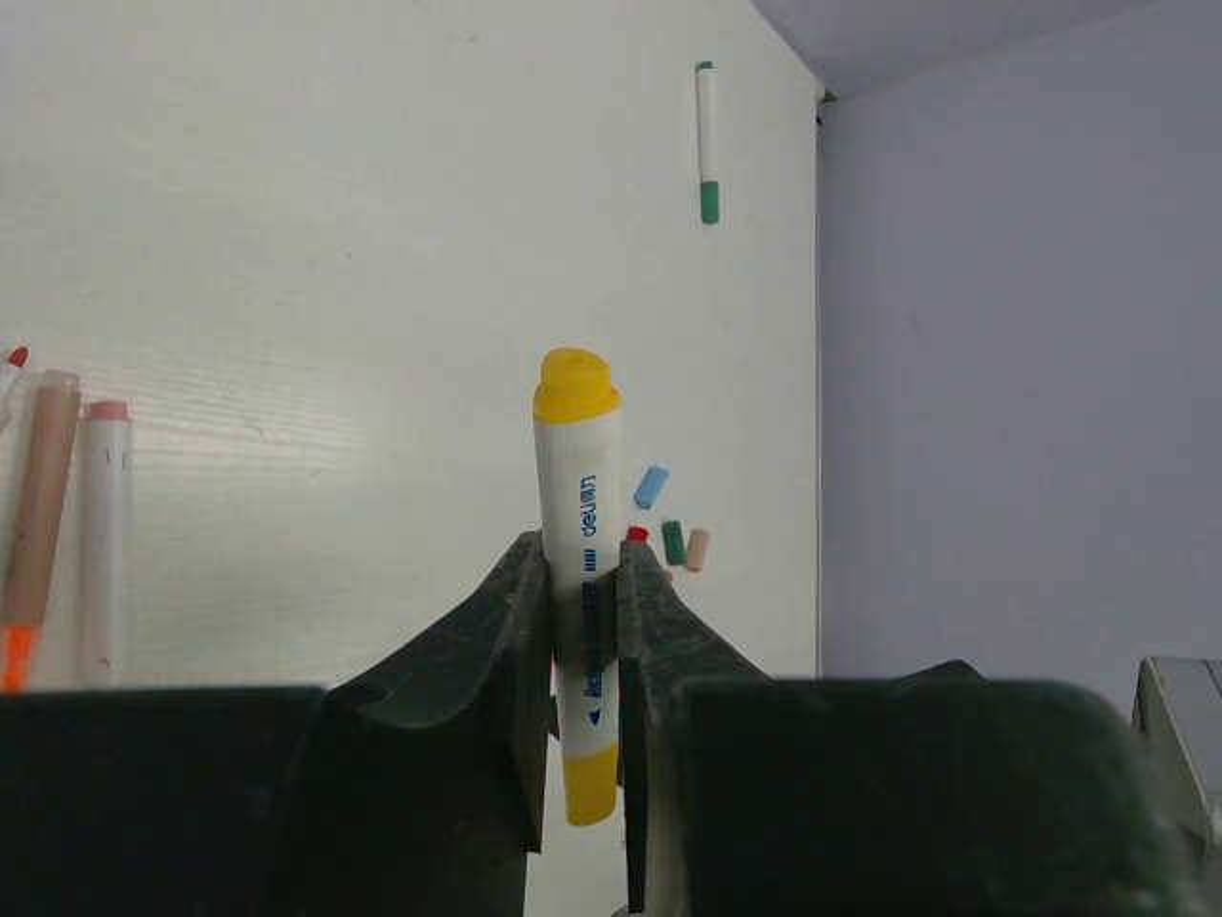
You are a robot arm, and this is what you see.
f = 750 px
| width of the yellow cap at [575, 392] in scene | 11 millimetres |
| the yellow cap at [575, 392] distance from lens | 110 millimetres |
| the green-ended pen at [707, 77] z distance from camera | 573 millimetres |
